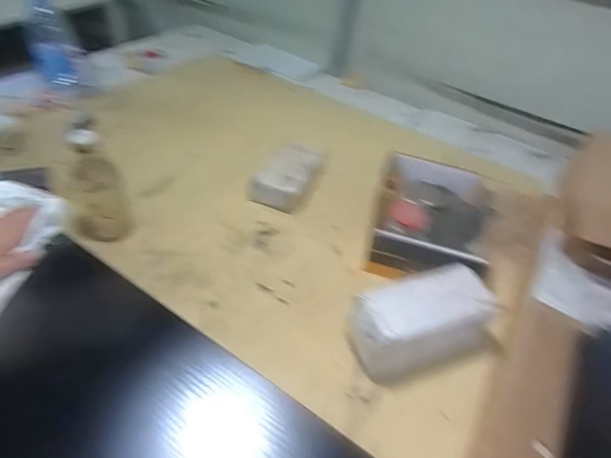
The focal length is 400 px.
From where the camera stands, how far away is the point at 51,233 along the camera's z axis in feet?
1.698

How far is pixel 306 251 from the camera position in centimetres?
80.6

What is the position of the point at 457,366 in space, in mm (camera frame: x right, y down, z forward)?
(241, 219, 641)

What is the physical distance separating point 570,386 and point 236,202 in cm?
70.3

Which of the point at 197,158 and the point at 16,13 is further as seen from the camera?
the point at 16,13

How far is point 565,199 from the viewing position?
1004mm

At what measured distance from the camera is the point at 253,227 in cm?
84.4

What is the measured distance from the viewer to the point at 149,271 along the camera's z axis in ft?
2.386

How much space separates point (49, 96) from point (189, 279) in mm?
798

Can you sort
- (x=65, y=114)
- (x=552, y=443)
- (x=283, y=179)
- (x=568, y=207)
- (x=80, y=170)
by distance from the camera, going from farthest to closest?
(x=65, y=114)
(x=568, y=207)
(x=283, y=179)
(x=80, y=170)
(x=552, y=443)

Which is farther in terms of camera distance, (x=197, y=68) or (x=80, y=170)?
(x=197, y=68)

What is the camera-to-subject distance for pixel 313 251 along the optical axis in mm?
809

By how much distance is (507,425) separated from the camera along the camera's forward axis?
23.66 inches

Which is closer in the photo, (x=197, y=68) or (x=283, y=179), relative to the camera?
(x=283, y=179)

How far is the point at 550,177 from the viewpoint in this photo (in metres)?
1.266

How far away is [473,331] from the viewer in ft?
2.276

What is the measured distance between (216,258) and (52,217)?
1.002 feet

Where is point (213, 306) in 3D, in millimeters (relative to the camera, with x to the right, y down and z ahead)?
(-158, 134, 691)

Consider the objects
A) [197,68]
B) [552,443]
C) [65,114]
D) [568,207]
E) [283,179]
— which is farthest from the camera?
[197,68]

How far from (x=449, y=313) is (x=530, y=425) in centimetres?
20.4

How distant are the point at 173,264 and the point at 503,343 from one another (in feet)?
1.994

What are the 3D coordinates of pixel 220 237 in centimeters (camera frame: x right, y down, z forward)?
(-17.2, 1.7, 81.7)

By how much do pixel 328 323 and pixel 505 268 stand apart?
41.3cm
